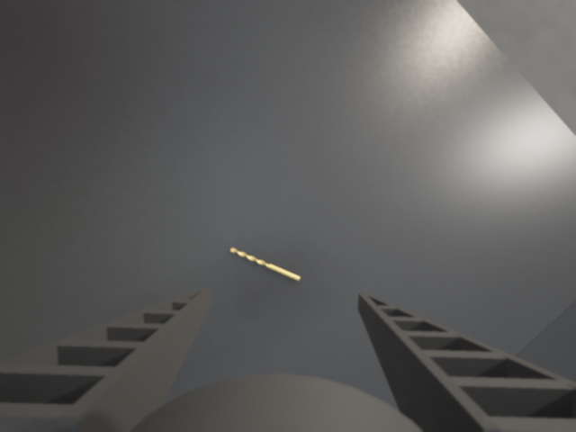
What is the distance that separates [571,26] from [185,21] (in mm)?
498

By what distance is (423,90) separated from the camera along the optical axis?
27.2 cm

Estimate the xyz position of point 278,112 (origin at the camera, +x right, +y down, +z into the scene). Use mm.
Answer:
(-8, -91, 265)

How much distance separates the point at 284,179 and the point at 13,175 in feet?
0.743

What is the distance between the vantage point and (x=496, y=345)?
0.821ft

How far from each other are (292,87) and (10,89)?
0.801ft

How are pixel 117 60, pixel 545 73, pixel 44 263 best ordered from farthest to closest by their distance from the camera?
1. pixel 545 73
2. pixel 117 60
3. pixel 44 263

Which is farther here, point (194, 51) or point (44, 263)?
point (194, 51)

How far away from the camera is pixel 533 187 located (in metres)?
0.267

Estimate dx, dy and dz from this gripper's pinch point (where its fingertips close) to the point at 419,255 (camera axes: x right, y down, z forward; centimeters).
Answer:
(11.5, -0.6, 11.4)

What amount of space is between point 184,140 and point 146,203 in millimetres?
63

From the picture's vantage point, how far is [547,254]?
260 mm

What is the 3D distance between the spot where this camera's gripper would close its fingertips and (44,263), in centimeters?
22.1

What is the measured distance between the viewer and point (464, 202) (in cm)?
26.2

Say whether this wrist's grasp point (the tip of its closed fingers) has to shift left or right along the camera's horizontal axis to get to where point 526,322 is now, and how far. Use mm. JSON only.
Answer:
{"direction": "right", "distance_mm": 205}

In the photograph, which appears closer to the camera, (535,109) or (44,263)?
(44,263)

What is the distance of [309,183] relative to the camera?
0.259 metres

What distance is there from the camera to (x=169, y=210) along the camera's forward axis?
251 millimetres

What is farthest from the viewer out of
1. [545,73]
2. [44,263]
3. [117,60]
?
[545,73]

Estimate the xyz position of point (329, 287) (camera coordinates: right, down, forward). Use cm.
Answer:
(3.5, 6.0, 25.0)

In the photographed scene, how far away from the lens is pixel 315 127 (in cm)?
26.4

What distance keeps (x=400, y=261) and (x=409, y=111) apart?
13.5 cm

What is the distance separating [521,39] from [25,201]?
0.669 metres

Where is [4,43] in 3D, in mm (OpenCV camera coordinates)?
(-249, -151, 261)

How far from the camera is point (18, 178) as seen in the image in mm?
249

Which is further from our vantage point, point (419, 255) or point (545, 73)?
point (545, 73)
